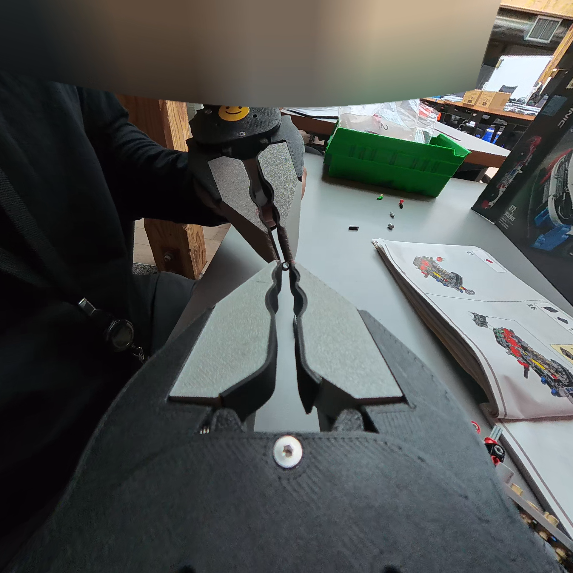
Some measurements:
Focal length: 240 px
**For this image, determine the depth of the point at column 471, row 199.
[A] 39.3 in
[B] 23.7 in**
B

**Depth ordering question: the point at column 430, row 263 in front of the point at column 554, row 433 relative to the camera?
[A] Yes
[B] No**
B

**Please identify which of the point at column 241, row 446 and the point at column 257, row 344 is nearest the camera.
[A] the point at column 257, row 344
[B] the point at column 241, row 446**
B

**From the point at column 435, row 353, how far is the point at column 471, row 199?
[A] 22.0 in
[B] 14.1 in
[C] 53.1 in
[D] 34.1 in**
A

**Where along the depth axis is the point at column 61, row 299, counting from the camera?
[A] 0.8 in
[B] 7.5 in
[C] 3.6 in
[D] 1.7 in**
B

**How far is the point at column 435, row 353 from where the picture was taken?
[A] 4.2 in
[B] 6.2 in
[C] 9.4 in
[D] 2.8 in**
C

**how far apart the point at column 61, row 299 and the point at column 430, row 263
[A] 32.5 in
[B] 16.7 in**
B

